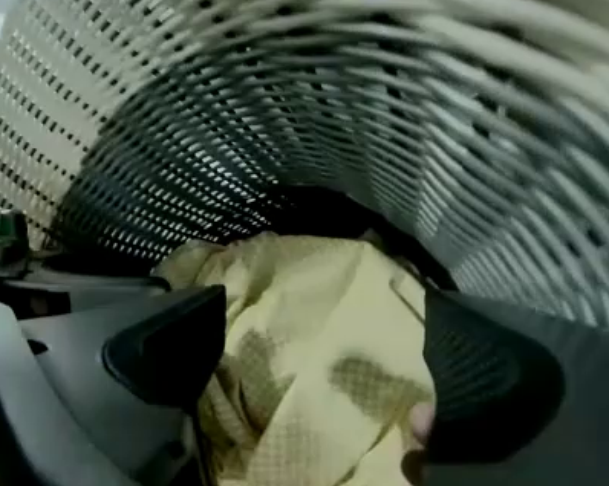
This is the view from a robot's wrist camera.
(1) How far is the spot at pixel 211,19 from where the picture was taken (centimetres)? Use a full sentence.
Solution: In camera coordinates, the spot at pixel 211,19 has a depth of 6.8 cm.
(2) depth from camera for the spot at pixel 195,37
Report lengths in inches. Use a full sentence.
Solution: The z-distance from the camera to the spot at pixel 195,37 is 3.2 in.
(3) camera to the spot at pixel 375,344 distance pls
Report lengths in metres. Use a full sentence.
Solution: The spot at pixel 375,344 appears at a camera distance of 0.145 m.
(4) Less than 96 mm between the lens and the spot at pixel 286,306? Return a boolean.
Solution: False
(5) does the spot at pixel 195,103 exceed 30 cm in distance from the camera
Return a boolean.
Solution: False
